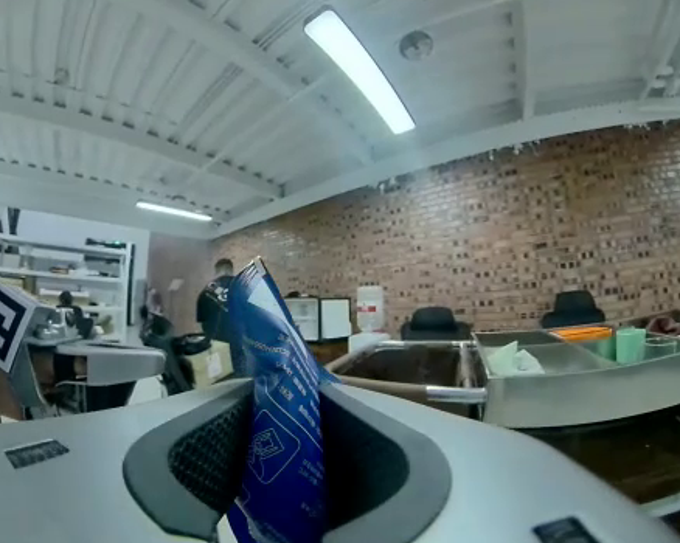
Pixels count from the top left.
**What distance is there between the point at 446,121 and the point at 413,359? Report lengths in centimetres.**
Approx. 314.9 centimetres

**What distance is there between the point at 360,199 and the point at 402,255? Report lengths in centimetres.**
Approx. 106.4 centimetres

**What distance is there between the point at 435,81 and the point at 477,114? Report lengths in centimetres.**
Approx. 86.2 centimetres

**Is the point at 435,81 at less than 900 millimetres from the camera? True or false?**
False

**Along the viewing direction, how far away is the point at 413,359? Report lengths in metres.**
Approx. 0.909 metres

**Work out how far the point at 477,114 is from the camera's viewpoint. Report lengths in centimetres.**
Approx. 257.9 centimetres

